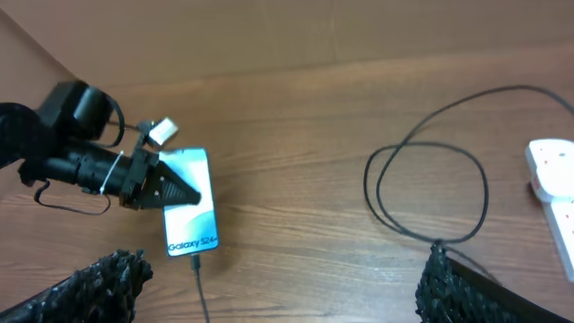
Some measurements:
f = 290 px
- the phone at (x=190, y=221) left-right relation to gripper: left
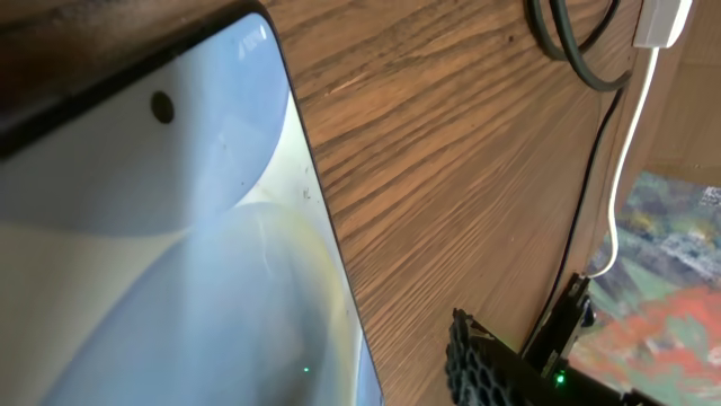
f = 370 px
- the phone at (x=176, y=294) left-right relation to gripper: left
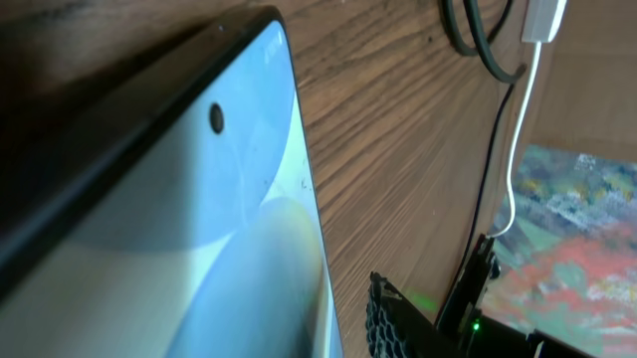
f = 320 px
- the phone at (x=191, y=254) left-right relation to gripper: left
